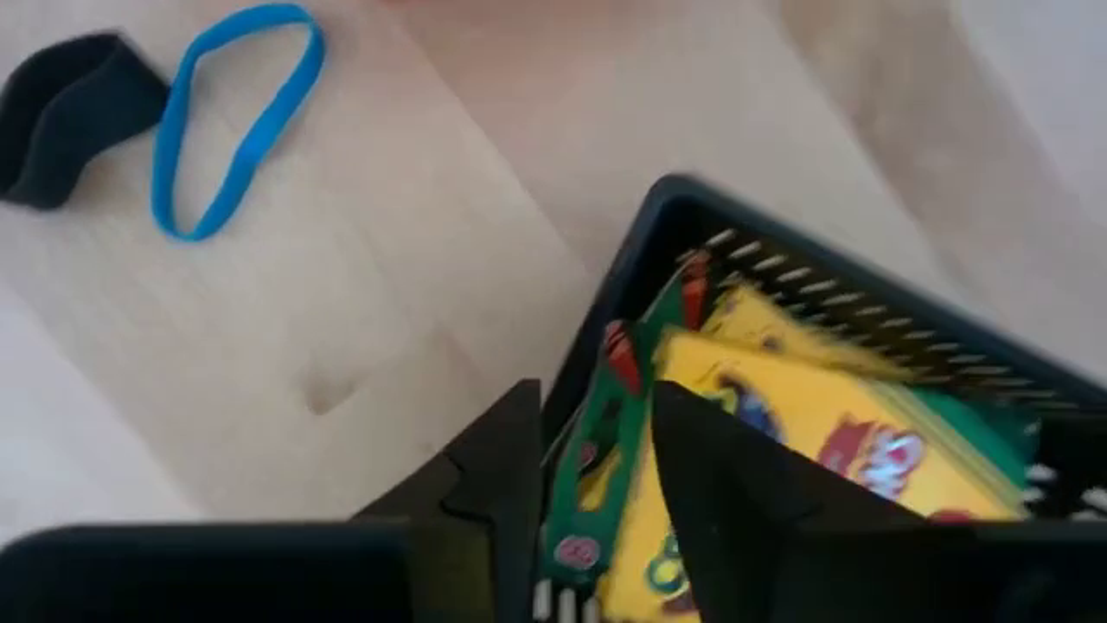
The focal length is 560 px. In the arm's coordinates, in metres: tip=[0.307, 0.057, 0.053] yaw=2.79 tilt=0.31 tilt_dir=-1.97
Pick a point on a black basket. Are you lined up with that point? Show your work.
Black basket: pixel (813, 279)
Where the gripper would land: (595, 383)
Offset right in the image ≈ 0.051 m
Offset up in the image ≈ 0.024 m
Image right, in the arm's axes = (cos(yaw), sin(yaw)) = (cos(2.79), sin(2.79)) = (-0.939, 0.344)
Image up, in the arm's axes = (-sin(yaw), cos(yaw)) = (-0.344, -0.939)
Move = offset right × image right + offset up × image up = 0.051 × (-0.939, 0.344) + 0.024 × (-0.344, -0.939) = (-0.056, -0.005) m
Target = tip + move = (0.307, 0.057) + (-0.056, -0.005) = (0.251, 0.052) m
Length of the move = √((-0.056)² + (-0.005)²) = 0.056 m
Lined up (within 0.02 m)? 0.056 ≥ 0.02, so no
